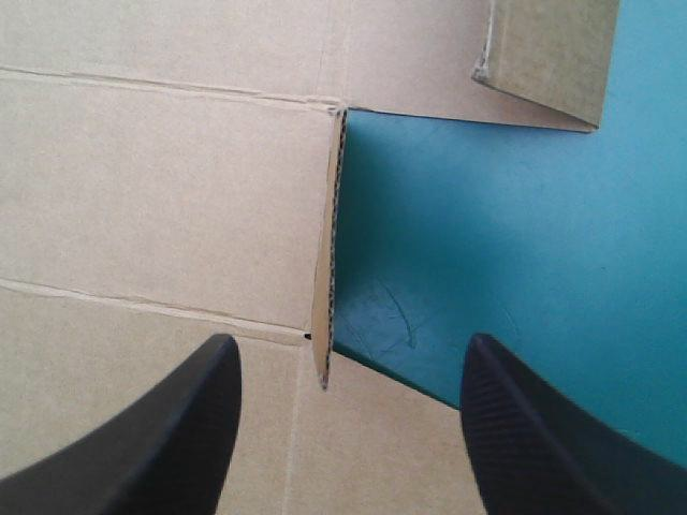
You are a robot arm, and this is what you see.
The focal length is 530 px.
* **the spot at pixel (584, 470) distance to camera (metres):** 0.07
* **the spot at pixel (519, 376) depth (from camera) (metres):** 0.10
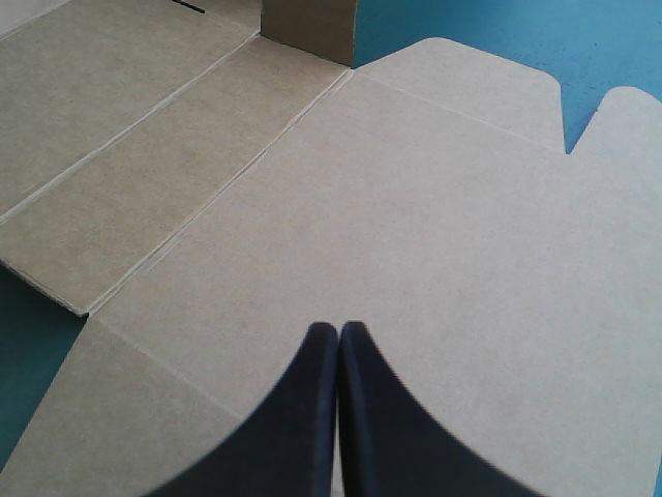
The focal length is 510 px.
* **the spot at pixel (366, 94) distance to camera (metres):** 0.42
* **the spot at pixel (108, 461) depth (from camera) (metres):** 0.24
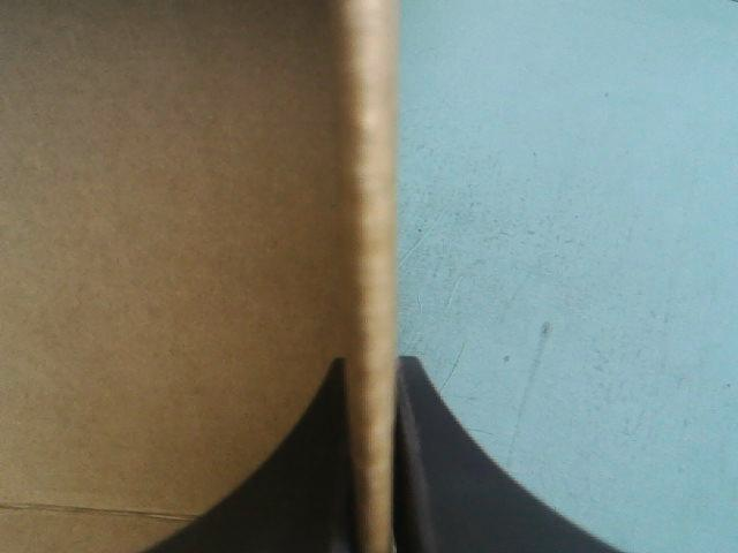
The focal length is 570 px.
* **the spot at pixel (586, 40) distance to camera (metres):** 0.51
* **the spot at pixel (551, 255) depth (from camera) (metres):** 0.44
